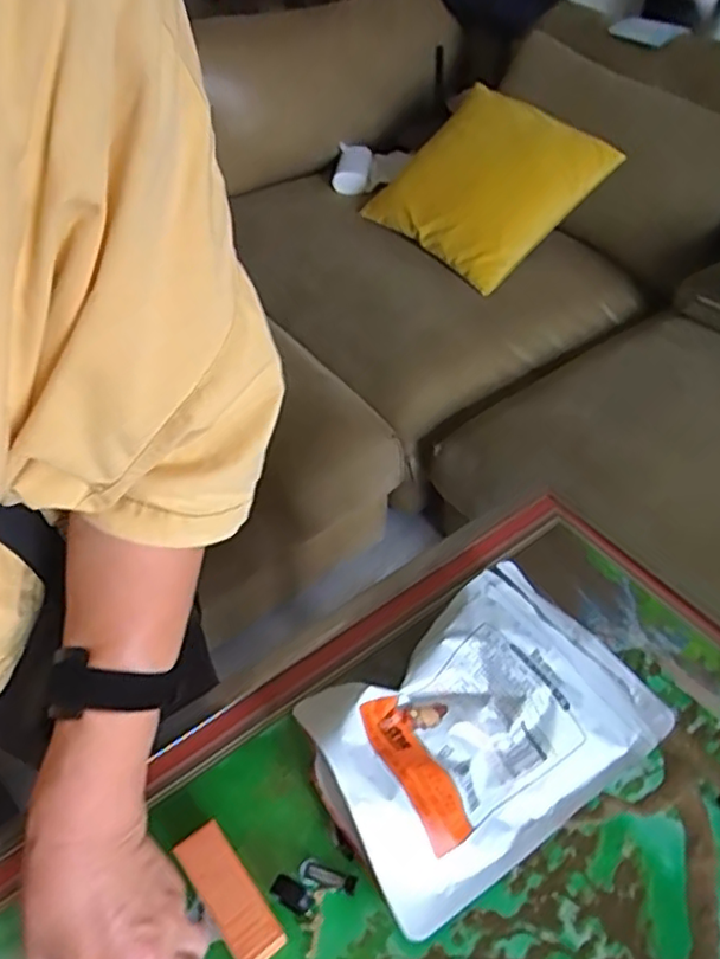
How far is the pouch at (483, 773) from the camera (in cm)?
49.9
